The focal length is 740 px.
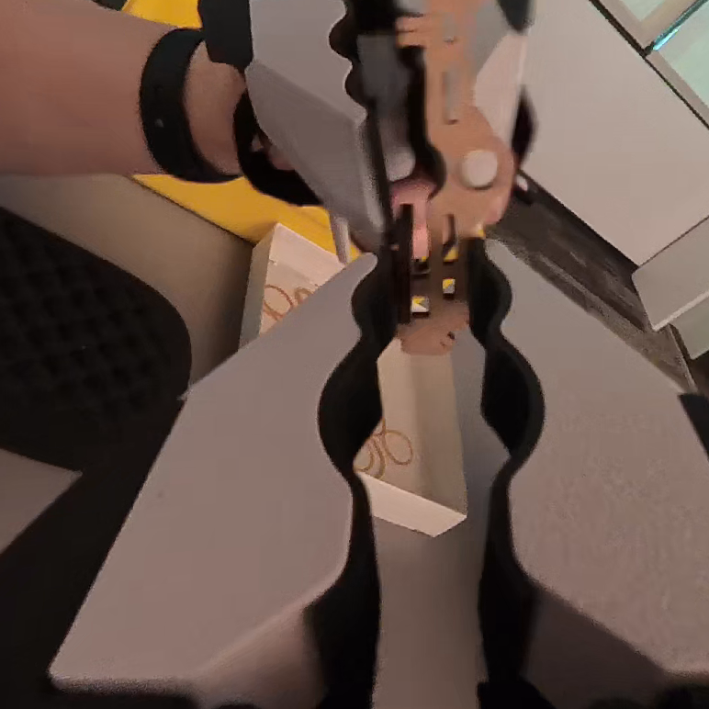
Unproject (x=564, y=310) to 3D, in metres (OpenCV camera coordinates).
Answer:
(0.033, -0.007, 0.109)

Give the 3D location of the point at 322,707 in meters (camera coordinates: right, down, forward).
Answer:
(-0.011, 0.172, 0.379)

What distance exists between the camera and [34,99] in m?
0.339

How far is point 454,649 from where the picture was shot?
0.471m

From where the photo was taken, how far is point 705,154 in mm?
3259

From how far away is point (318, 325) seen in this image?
0.363 feet

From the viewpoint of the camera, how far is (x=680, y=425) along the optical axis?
0.087 metres

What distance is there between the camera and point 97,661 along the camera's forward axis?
0.228 ft

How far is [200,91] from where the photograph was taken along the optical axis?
30.0cm

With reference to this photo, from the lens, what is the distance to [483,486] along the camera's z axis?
0.585m

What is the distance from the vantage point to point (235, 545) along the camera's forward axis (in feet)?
0.256
